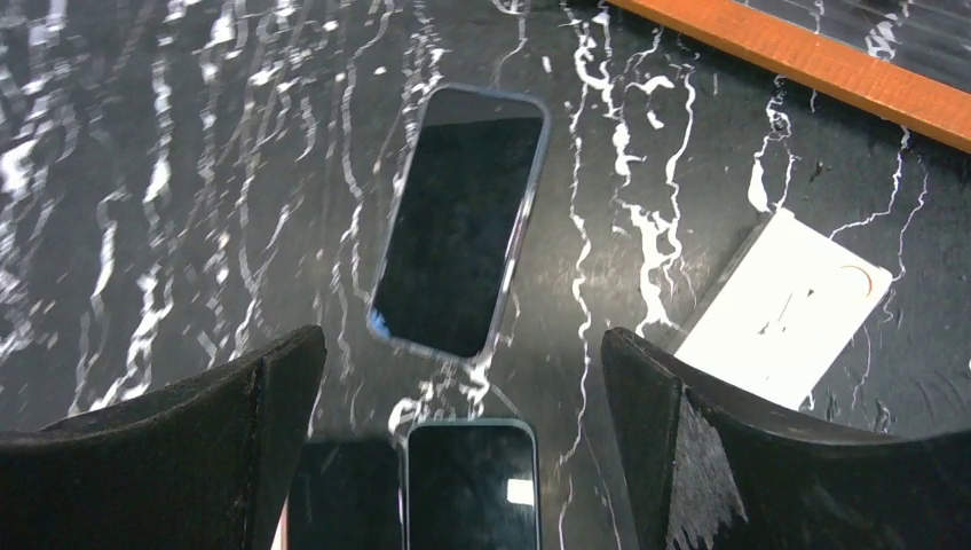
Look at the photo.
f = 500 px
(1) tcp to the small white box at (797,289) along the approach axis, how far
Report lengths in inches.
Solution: about 2.0 in
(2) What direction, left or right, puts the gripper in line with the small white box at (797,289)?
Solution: right
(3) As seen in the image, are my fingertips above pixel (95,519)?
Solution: yes
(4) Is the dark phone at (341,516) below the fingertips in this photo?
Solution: yes
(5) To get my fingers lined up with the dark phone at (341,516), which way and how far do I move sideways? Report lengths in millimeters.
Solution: left: 74 mm
